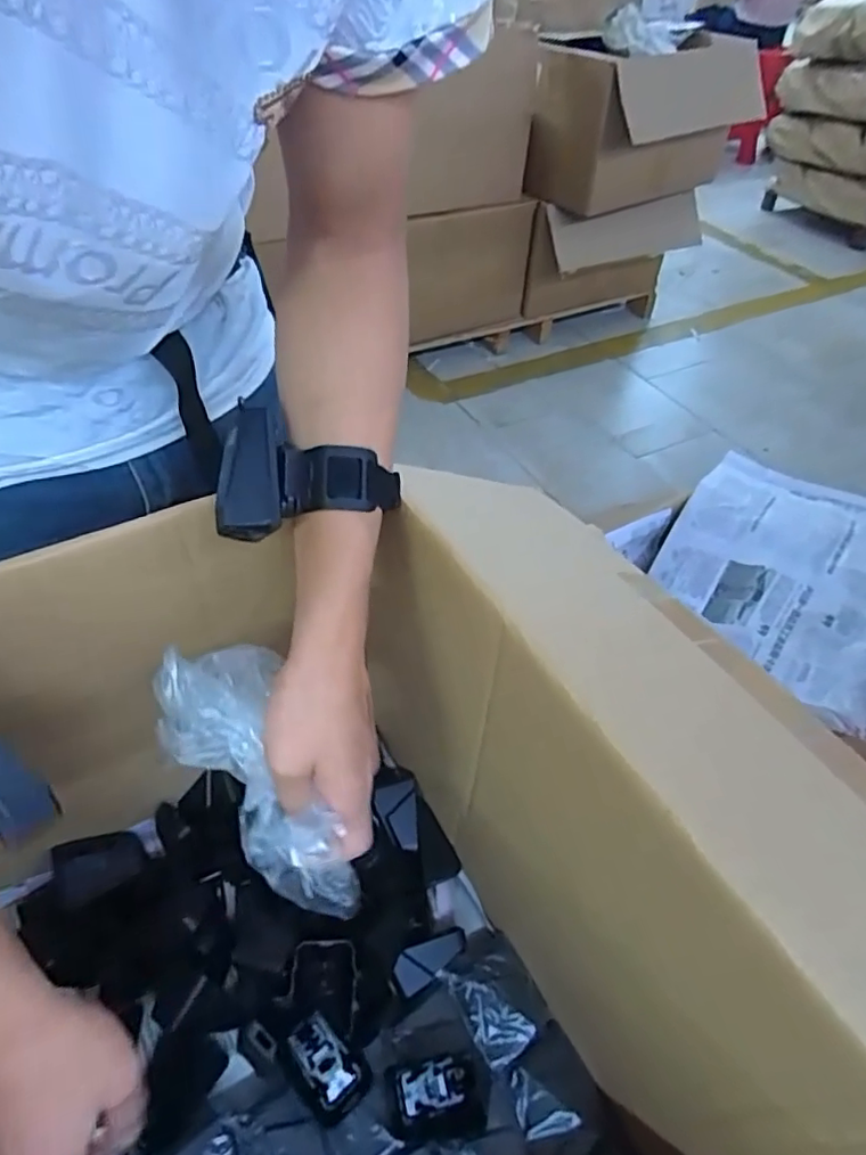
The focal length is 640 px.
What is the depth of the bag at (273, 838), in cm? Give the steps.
Edges: (234, 646), (333, 917)
Real span ≈ 16.2 cm
Span in the image = √((333 − 234)² + (917 − 646)²) = 289 px
Distance from the camera = focal length × real span ÷ span in the image = 640 × 16.2 ÷ 289 = 35.9 cm
